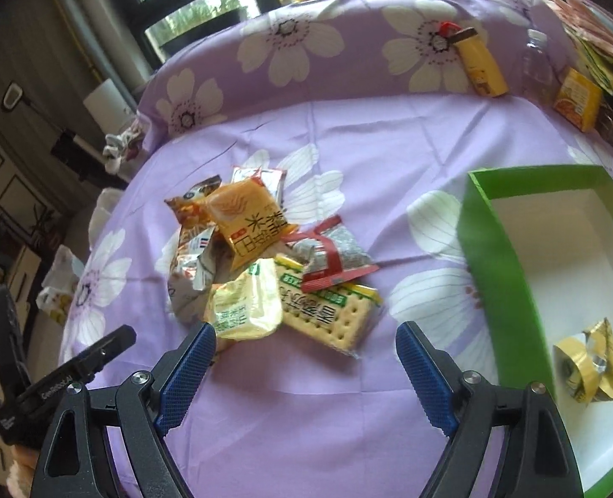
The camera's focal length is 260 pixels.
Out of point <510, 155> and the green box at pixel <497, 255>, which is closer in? Looks like the green box at pixel <497, 255>.
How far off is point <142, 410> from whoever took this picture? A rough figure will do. Looks like 0.05 m.
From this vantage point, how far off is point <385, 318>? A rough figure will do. Around 0.19 m.
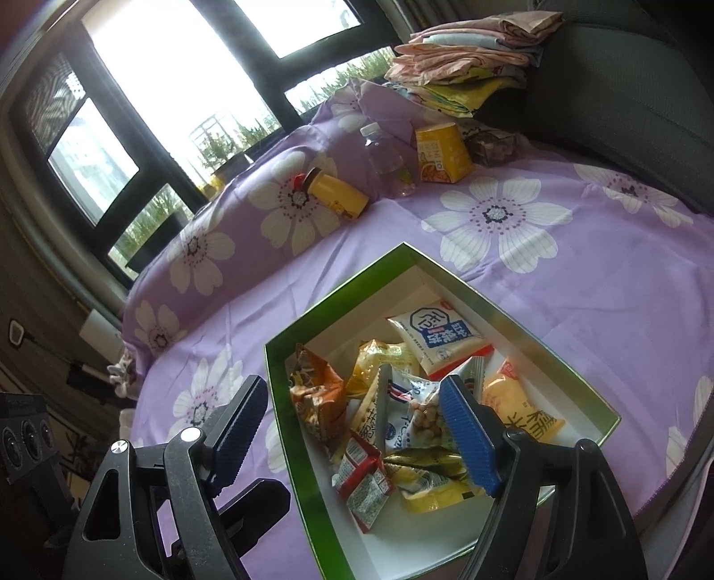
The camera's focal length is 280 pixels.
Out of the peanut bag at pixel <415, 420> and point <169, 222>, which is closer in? Looks like the peanut bag at pixel <415, 420>.
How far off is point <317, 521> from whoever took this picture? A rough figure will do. Looks like 0.15 m.
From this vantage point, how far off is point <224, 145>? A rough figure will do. Around 1.07 m.
